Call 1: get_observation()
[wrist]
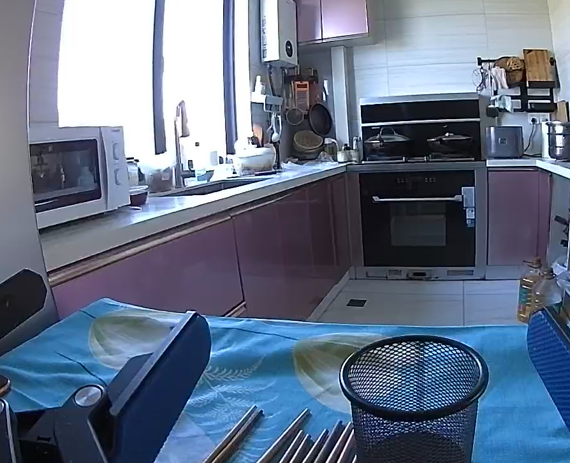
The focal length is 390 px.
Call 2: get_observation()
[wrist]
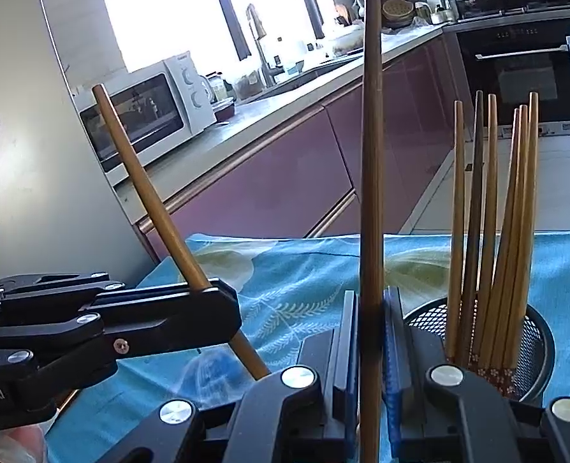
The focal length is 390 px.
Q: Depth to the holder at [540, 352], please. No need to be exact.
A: 6 in
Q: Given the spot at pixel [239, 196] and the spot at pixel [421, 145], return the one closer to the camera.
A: the spot at pixel [239, 196]
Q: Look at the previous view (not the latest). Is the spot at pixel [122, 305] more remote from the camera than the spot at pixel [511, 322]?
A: no
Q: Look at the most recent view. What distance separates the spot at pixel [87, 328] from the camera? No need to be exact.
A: 4 in
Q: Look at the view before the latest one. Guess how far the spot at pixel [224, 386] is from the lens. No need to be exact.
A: 15 in
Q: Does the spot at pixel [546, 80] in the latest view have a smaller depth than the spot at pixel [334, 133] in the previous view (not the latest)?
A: yes
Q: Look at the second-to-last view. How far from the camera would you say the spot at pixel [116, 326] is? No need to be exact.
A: 20 in
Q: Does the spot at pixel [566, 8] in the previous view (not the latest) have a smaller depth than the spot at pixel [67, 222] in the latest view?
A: no
